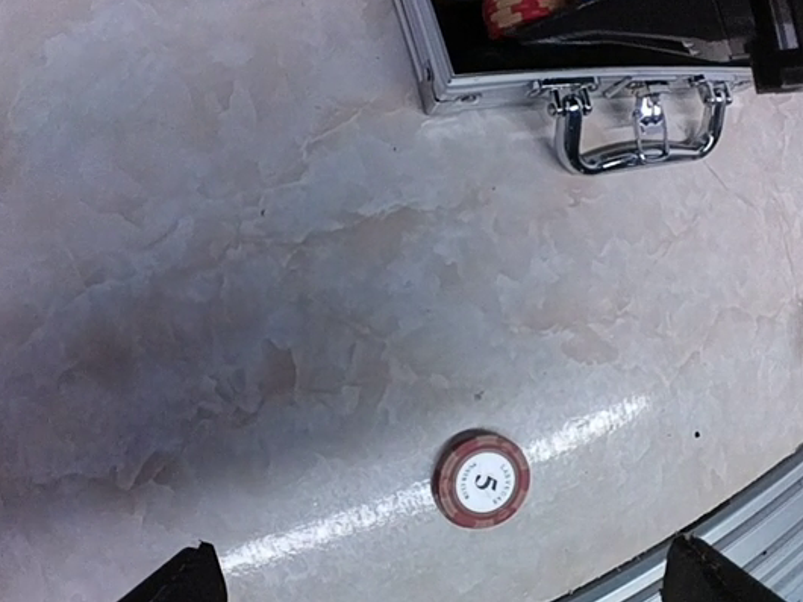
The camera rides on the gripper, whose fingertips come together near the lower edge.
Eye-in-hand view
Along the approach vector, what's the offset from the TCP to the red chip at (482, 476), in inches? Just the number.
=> 3.9
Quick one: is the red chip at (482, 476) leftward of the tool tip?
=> No
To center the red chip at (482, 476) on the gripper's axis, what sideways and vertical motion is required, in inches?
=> 0.7 to the right; 2.5 down
